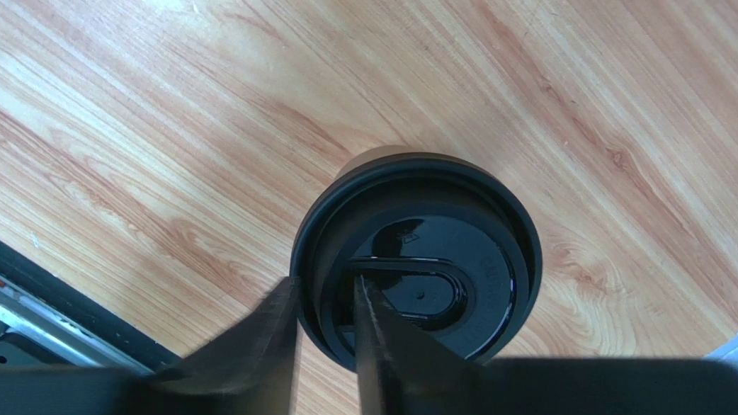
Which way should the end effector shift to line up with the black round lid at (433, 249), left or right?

right

